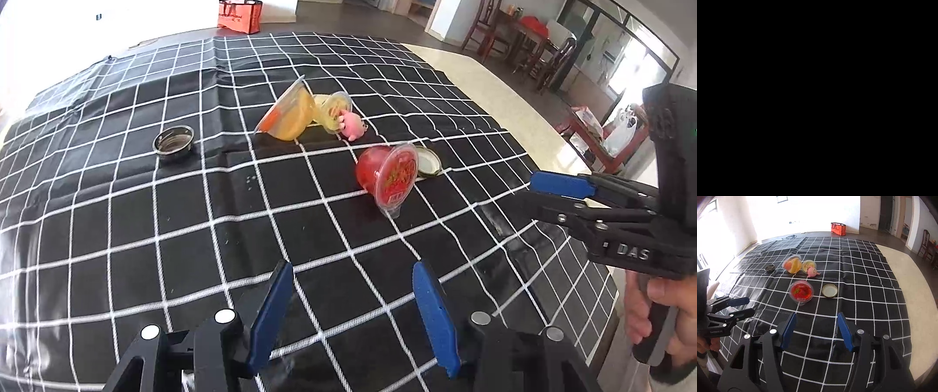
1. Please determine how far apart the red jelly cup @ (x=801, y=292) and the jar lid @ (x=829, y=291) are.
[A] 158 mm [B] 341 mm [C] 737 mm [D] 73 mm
D
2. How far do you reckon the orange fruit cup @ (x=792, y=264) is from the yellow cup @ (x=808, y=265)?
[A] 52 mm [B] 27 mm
A
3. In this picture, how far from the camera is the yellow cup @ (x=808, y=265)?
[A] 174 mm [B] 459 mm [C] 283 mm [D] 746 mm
C
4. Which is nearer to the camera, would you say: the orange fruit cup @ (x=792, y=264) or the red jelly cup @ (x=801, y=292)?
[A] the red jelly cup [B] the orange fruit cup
A
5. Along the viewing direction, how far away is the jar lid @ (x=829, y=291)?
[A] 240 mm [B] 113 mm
A
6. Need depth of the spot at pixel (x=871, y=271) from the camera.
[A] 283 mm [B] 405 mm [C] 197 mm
A
